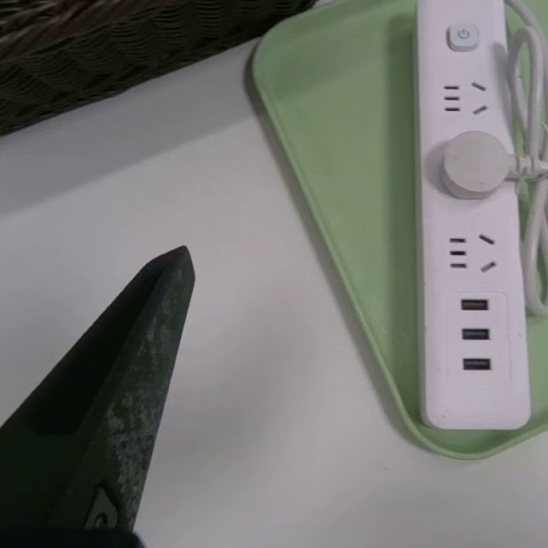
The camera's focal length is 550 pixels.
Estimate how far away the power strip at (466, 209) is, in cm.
26.9
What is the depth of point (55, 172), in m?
0.317
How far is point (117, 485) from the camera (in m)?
0.081
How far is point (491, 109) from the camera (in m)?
0.284
